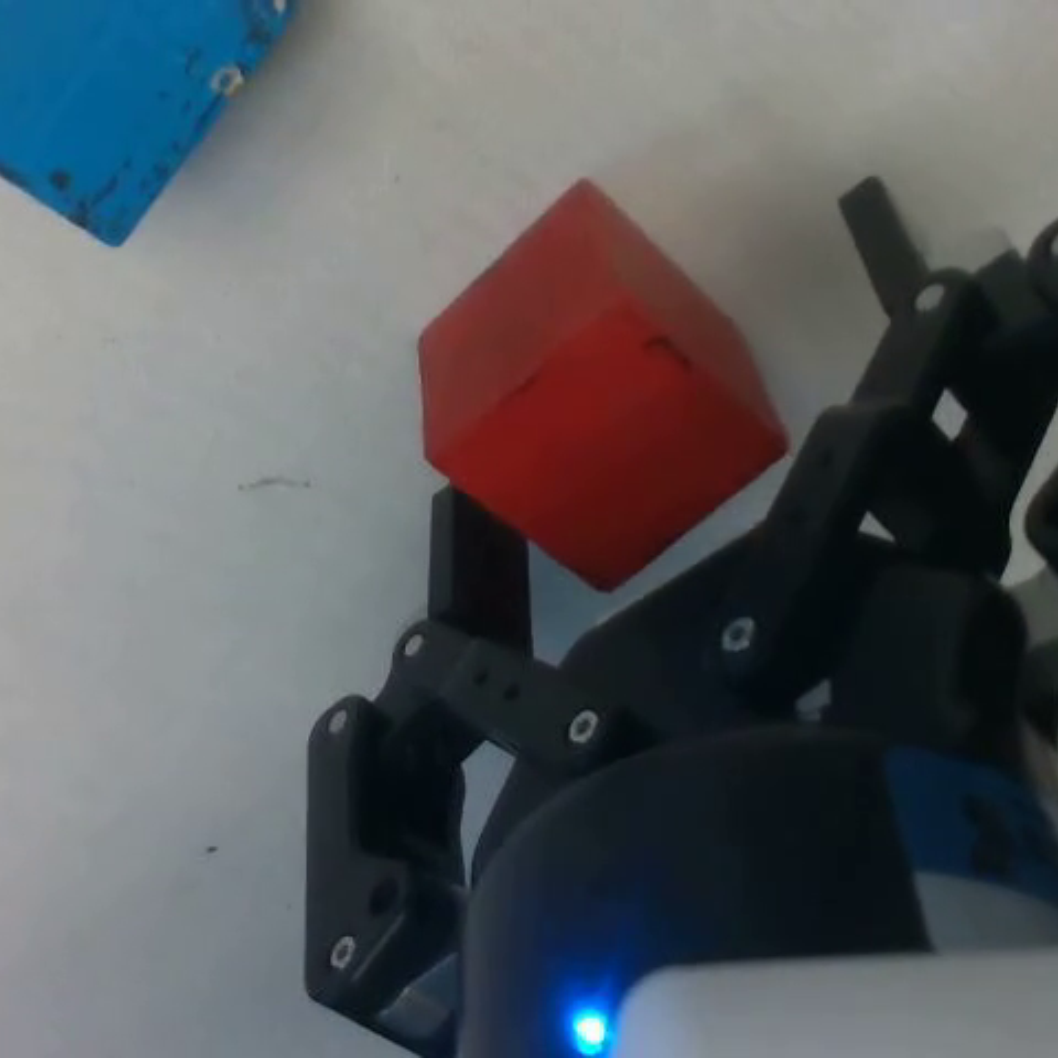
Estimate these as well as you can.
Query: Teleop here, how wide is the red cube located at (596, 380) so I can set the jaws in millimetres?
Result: 66 mm
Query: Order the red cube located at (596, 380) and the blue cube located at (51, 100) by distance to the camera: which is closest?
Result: the blue cube
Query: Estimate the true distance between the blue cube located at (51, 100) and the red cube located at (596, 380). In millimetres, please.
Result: 97 mm
